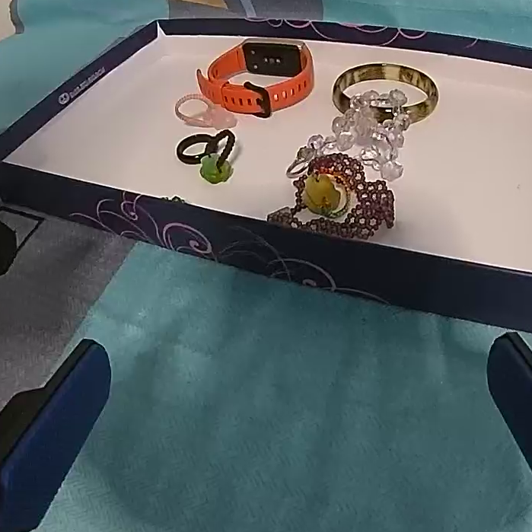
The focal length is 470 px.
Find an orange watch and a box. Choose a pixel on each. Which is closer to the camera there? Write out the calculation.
Orange watch: pixel (278, 58), depth ≈ 28.9 cm
Box: pixel (498, 237), depth ≈ 18.3 cm
Depths: 18.3 < 28.9
Closer to the camera: box
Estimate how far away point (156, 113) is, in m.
0.279
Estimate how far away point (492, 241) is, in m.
0.182
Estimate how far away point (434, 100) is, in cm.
24.8
